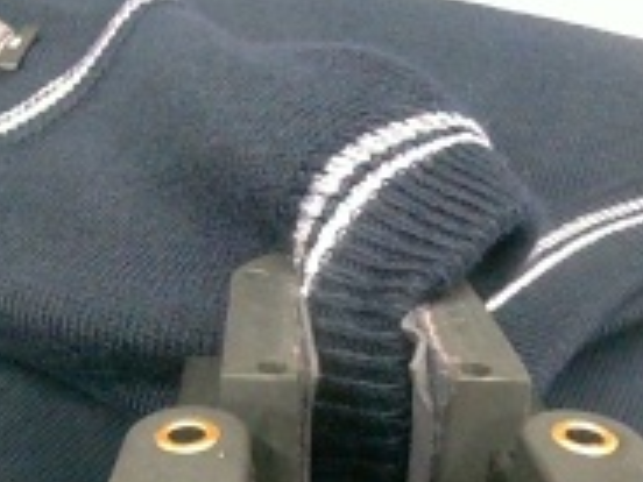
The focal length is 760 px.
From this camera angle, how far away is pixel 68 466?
140 mm

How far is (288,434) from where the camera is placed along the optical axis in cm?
7.9

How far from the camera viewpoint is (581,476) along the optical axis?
67mm

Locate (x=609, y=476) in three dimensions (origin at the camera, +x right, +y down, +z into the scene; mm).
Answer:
(25, 21, 67)

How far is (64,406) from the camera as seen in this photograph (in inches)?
5.92

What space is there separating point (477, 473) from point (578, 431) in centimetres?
1.3

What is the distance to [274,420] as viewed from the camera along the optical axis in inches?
3.07

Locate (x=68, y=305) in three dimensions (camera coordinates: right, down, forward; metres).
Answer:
(-0.043, 0.011, 0.128)

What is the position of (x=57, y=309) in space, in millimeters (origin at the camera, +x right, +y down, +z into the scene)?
(-45, 12, 128)

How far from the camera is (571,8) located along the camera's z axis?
0.915ft

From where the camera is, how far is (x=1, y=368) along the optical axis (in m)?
0.156

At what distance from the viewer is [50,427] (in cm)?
14.6

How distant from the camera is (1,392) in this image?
153mm
